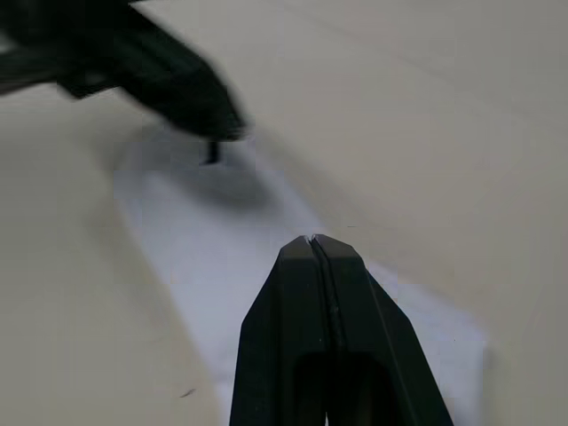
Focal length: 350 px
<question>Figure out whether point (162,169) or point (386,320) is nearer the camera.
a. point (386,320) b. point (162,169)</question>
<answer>a</answer>
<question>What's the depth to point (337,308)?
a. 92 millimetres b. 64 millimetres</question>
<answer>b</answer>
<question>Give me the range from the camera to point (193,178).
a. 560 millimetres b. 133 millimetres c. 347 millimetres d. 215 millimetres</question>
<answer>d</answer>
